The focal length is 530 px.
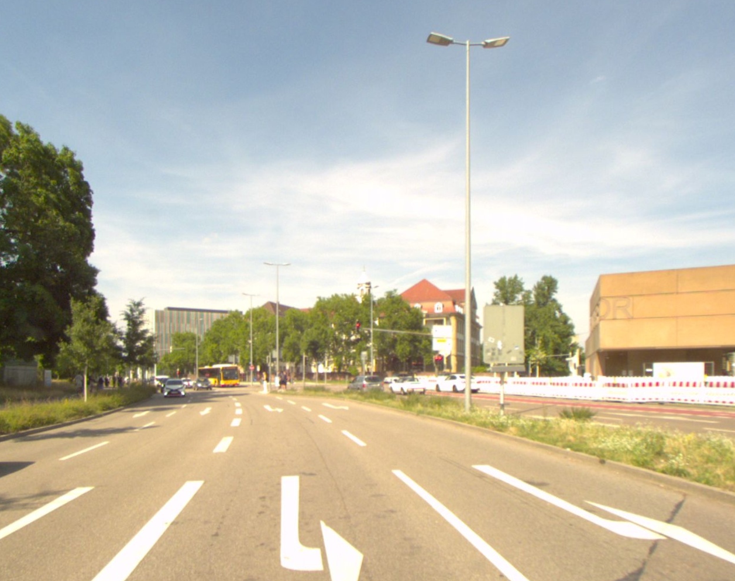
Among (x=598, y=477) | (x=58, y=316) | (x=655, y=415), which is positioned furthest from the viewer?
(x=58, y=316)

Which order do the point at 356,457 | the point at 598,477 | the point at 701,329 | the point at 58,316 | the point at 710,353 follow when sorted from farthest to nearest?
1. the point at 710,353
2. the point at 701,329
3. the point at 58,316
4. the point at 356,457
5. the point at 598,477

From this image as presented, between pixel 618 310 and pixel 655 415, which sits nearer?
pixel 655 415

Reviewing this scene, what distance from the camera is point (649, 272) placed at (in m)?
35.5

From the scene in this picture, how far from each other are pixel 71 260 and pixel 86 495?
88.4 feet

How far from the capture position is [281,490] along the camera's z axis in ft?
23.6

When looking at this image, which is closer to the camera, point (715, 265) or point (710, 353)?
point (715, 265)

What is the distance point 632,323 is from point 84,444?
32663 mm

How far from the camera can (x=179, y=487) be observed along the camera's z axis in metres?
7.32

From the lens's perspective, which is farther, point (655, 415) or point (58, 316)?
point (58, 316)

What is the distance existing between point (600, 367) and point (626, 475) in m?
33.5

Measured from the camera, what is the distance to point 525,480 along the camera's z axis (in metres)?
7.84

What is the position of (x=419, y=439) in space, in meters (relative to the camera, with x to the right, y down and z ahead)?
(1.19, 3.60, 12.70)

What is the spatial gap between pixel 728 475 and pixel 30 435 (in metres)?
16.3

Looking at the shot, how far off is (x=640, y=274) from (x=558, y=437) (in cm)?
2678

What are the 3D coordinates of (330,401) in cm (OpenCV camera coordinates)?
(-225, 629, 2949)

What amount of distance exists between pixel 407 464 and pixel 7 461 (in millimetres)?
8281

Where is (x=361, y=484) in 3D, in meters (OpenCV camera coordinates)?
(-0.12, 2.86, 7.55)

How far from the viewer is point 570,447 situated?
10.6 meters

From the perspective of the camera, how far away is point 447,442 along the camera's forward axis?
39.2 ft

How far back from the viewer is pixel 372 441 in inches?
490

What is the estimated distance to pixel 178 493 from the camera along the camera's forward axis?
6.95 meters

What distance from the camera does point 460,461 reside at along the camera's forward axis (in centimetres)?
937
